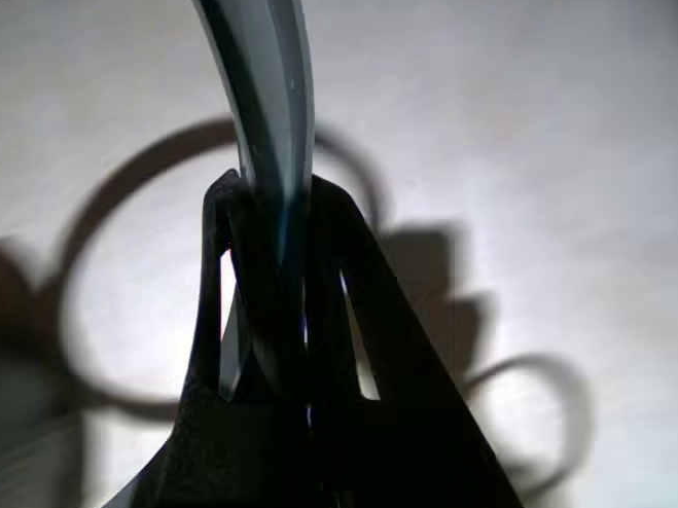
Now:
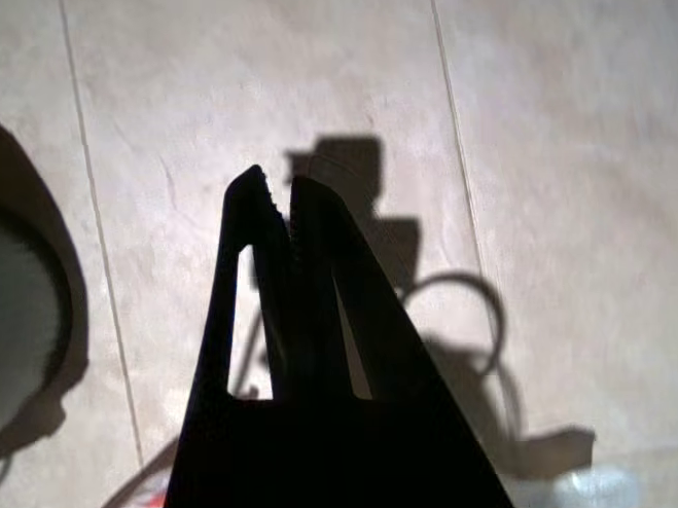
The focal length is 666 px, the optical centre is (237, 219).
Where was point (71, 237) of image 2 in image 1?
[83, 359]
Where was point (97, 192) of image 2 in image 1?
[109, 316]
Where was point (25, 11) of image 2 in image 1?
[47, 144]
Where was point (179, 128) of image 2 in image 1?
[188, 252]
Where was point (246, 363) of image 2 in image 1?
hidden
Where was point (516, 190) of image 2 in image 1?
[529, 314]
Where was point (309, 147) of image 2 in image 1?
hidden
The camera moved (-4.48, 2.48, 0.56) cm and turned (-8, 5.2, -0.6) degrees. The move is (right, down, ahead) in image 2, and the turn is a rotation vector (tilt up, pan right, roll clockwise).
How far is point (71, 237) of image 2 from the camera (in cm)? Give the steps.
Match in image 1: (83, 359)
Lens distortion: small
Corrected for the turn = (83, 359) rotated by (8, -5.2, 0.6) degrees = (20, 264)
Shift in x = 20 - 71 = -51 px
Pixels from centre = 20 - 237 = -217 px
Depth = (focal length * move right - pixels from centre * move ahead) / shift = (666 * (-4.48) - (-217) * 0.56) / (-51) = (-2983.68 - (-121.52)) / (-51) = -2862.16 / (-51) = 56.1 cm
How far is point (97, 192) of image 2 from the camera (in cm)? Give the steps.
Match in image 1: (109, 316)
Lens distortion: small
Corrected for the turn = (109, 316) rotated by (8, -5.2, 0.6) degrees = (46, 222)
Shift in x = 46 - 97 = -51 px
Pixels from centre = 46 - 237 = -191 px
Depth = (focal length * move right - pixels from centre * move ahead) / shift = (666 * (-4.48) - (-191) * 0.56) / (-51) = (-2983.68 - (-106.96)) / (-51) = -2876.72 / (-51) = 56.4 cm
